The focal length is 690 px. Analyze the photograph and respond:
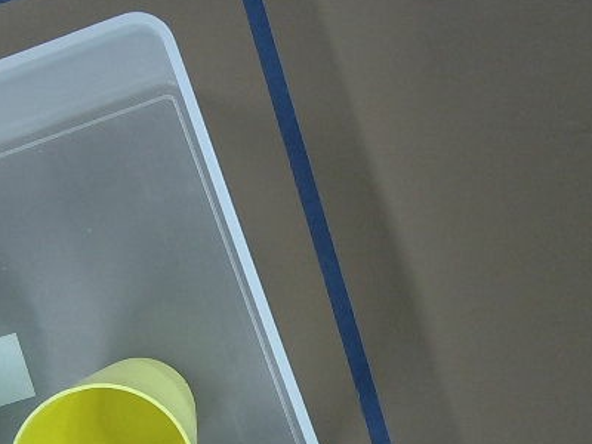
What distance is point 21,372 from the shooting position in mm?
357

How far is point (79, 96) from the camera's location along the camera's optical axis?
0.34m

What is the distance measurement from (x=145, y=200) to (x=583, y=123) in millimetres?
231

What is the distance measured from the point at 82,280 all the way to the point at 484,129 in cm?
22.4

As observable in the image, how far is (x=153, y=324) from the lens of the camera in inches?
14.10

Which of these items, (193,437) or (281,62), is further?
(281,62)

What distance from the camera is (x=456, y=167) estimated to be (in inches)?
14.23

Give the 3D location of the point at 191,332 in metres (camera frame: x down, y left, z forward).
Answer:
(0.058, 0.054, 0.359)

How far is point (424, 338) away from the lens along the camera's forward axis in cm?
36.6

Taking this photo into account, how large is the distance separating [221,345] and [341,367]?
64 millimetres

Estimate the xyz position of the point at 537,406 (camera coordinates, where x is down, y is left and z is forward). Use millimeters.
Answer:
(97, -127, 370)

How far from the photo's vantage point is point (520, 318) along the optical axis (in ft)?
1.21

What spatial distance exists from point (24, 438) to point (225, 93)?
0.19 m

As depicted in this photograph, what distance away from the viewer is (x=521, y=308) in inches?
14.45

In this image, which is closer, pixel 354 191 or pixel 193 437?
pixel 193 437

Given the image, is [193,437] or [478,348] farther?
[478,348]

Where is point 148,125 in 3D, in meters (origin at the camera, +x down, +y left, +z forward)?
(-0.050, 0.076, 0.352)

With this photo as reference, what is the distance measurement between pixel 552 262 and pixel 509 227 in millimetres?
29

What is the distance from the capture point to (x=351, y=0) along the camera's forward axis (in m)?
0.35

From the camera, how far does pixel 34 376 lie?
358 millimetres

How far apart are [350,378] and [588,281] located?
0.14m
